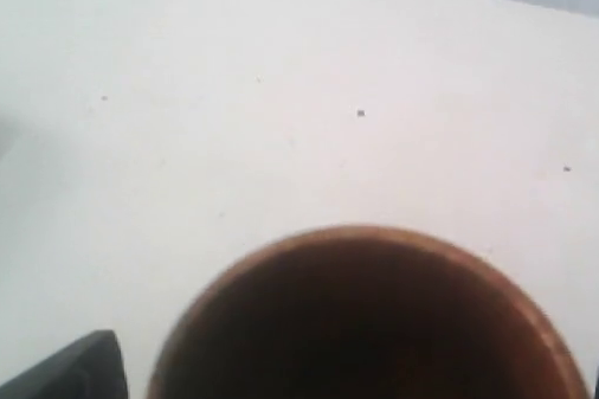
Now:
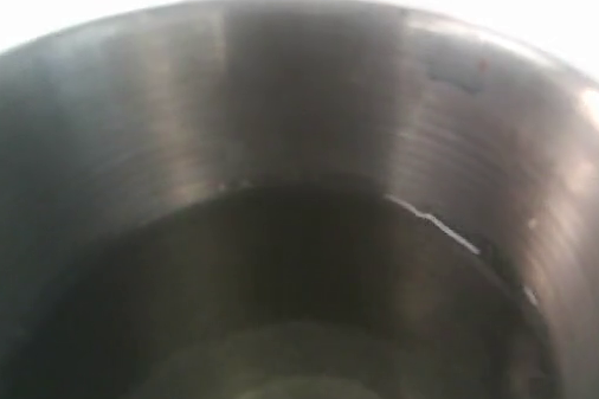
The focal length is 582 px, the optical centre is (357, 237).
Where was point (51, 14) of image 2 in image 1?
out of view
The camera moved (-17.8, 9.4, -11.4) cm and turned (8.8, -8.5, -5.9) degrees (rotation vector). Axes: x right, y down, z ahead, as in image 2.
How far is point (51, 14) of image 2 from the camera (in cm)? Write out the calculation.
Match in image 1: out of view, so can't triangulate
Estimated depth ≈ 38.0 cm
